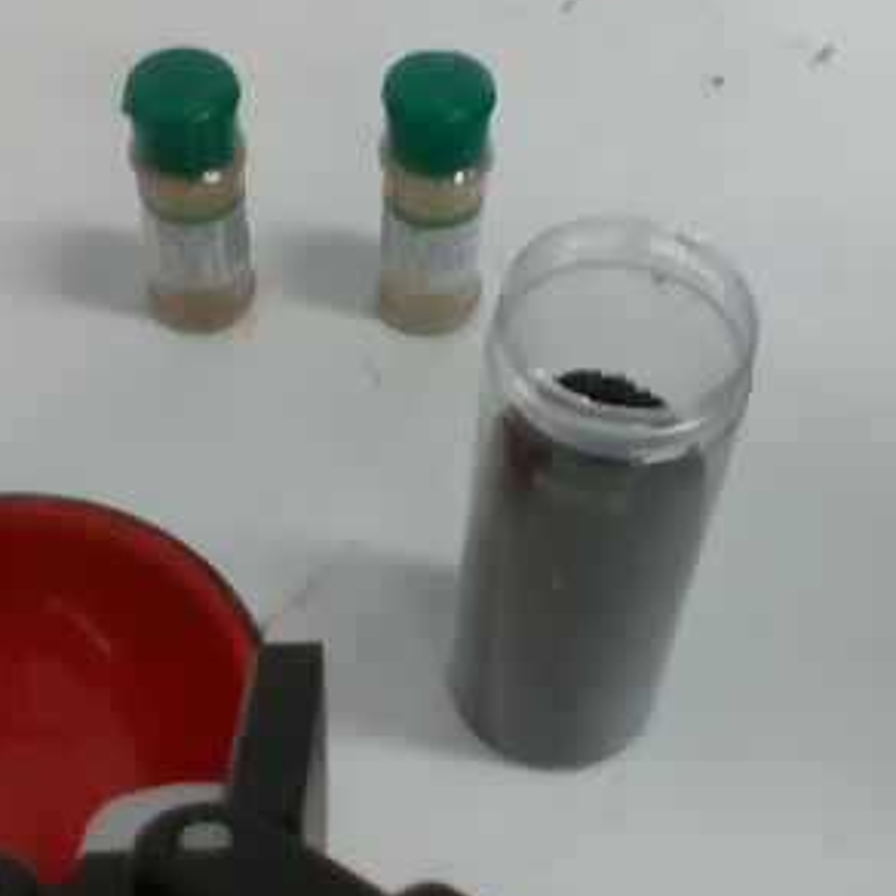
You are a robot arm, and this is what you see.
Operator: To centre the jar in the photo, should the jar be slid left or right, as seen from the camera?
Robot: Left.
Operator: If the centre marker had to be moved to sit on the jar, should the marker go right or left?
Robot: Right.
